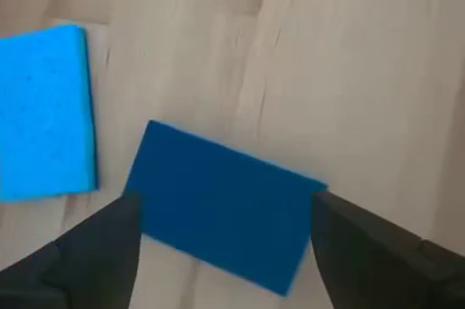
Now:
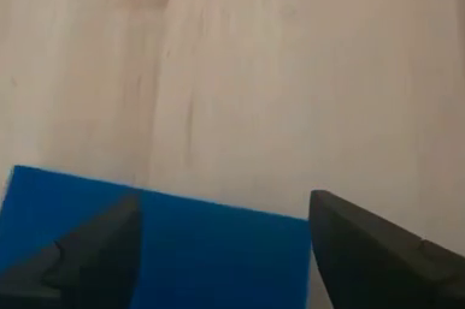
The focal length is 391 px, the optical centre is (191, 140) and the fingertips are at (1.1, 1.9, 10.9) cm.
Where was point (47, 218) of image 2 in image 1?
[168, 155]
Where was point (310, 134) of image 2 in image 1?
[338, 122]
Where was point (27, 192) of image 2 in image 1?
[156, 140]
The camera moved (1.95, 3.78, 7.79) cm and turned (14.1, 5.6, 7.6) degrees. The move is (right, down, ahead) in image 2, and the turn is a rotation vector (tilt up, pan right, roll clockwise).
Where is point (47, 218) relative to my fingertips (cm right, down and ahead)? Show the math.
Match in image 1: (168, 155)
Lens distortion: small
Corrected for the turn = (168, 155) rotated by (-14.1, -5.6, -7.6) degrees = (136, 261)
Disparity in x = 136 − 47 = 89 px
Pixels from centre = 136 − 191 = -55 px
Depth = (focal length × move right − pixels from centre × move ahead) ÷ disparity = (391 × 1.95 − (-55) × 7.79) ÷ 89 = (762.45 − (-428.45)) ÷ 89 = 1190.9 ÷ 89 = 13.4 cm
Right of the camera = (x − centre x) × depth ÷ focal length = (47 − 191) × 13.4 ÷ 391 = -4.9 cm
Down from the camera = (y − centre y) × depth ÷ focal length = (218 − 140) × 13.4 ÷ 391 = 2.7 cm
From the fingertips = (right, down, depth) − fingertips = (-4.9, 2.7, 13.4) − (1.1, 1.9, 10.9) = (-6.0, 0.8, 2.5) cm
Between the fingers? no
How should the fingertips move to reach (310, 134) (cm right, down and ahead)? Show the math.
Match in image 1: (338, 122)
Lens distortion: small
Corrected for the turn = (338, 122) rotated by (-14.1, -5.6, -7.6) degrees = (300, 201)
Disparity in y = 201 − 134 = 67 px
Pixels from centre = 201 − 140 = 61 px
Depth = (focal length × move down − pixels from centre × move ahead) ÷ disparity = (391 × 3.78 − 61 × 7.79) ÷ 67 = (1477.98 − 475.19) ÷ 67 = 1002.79 ÷ 67 = 15.0 cm
Right of the camera = (x − centre x) × depth ÷ focal length = (310 − 191) × 15.0 ÷ 391 = 4.6 cm
Down from the camera = (y − centre y) × depth ÷ focal length = (134 − 140) × 15.0 ÷ 391 = -0.2 cm
From the fingertips = (right, down, depth) − fingertips = (4.6, -0.2, 15.0) − (1.1, 1.9, 10.9) = (3.5, -2.1, 4.1) cm
Between the fingers? no
